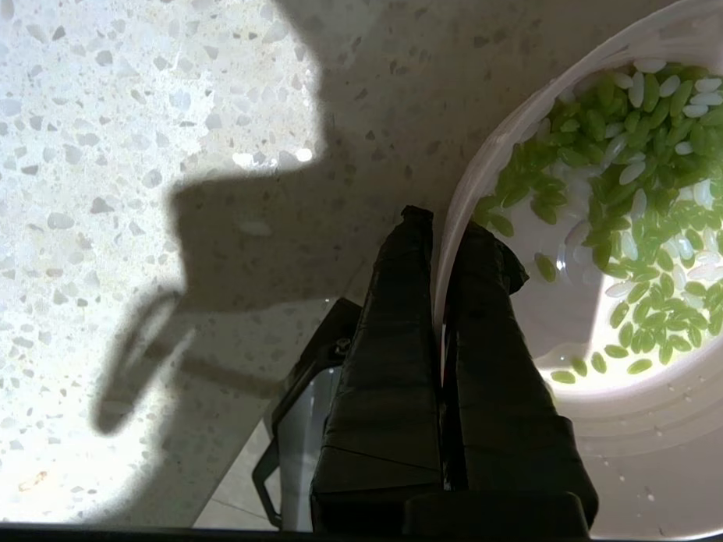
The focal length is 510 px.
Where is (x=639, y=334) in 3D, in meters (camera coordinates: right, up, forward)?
(0.083, -0.019, 0.148)

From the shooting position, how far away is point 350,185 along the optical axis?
12.7 centimetres

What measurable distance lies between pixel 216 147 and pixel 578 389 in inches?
4.94

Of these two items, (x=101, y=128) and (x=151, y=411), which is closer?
(x=101, y=128)

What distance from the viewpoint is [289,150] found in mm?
123

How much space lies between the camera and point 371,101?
0.394 feet

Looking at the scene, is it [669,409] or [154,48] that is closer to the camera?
[154,48]

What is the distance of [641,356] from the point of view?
0.495 feet

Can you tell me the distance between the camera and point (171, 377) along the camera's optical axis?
14.4 cm

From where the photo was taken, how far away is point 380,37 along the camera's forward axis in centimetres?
11.5

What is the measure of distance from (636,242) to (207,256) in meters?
0.114

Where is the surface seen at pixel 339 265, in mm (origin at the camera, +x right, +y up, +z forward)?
(-6, 1, 135)

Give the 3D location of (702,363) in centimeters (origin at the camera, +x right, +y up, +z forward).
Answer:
(10.3, -2.8, 14.9)

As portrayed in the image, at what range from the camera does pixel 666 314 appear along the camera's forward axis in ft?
0.475

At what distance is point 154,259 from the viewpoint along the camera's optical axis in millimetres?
131

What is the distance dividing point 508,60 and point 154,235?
95 millimetres

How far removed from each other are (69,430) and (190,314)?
2.05 inches

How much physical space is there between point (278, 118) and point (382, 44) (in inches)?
1.16

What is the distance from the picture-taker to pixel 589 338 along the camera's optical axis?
14.9 cm

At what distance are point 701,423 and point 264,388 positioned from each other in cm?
13.0

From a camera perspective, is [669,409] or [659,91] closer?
[659,91]
